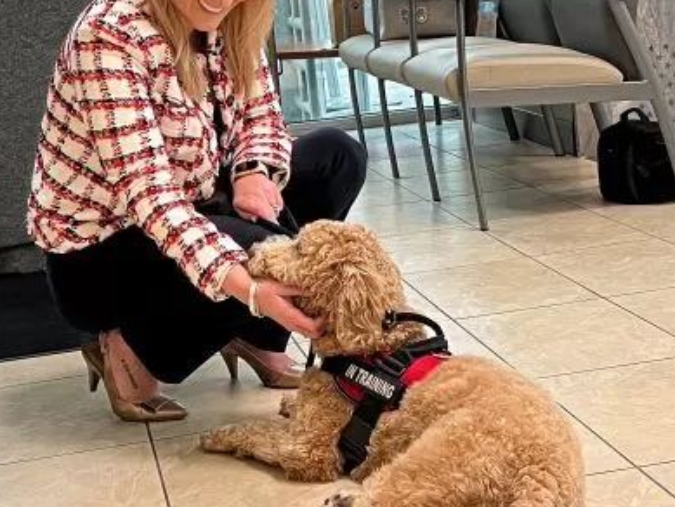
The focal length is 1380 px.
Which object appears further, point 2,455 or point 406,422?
point 2,455

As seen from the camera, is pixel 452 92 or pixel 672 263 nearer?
pixel 672 263

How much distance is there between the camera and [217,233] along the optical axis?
2116 mm

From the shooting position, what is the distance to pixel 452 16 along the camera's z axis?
4.99 metres

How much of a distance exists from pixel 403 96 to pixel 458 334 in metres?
3.97

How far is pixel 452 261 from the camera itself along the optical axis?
3549 millimetres

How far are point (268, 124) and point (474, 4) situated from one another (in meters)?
2.70

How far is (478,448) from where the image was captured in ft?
5.88

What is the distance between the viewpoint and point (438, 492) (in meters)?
1.79

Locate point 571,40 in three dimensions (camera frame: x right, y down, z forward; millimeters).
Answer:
(745, -677, 4340)

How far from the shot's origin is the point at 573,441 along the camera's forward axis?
1.87m

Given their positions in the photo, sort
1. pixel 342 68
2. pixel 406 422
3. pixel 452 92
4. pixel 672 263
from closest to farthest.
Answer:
pixel 406 422
pixel 672 263
pixel 452 92
pixel 342 68

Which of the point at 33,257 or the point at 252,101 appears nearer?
the point at 252,101

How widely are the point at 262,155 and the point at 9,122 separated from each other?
1.59 meters

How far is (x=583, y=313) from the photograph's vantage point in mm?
2920

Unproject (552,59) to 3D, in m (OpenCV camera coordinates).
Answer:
(0.61, -0.55, 3.90)

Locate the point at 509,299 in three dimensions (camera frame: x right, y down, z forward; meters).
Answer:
(0.39, 0.10, 3.10)

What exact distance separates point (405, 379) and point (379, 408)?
6 centimetres

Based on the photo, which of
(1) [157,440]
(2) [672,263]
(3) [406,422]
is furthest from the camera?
(2) [672,263]

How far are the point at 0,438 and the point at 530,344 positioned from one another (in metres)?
1.02

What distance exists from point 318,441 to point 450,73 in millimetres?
1988

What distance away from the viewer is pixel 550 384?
248cm

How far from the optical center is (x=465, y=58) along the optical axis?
12.8ft
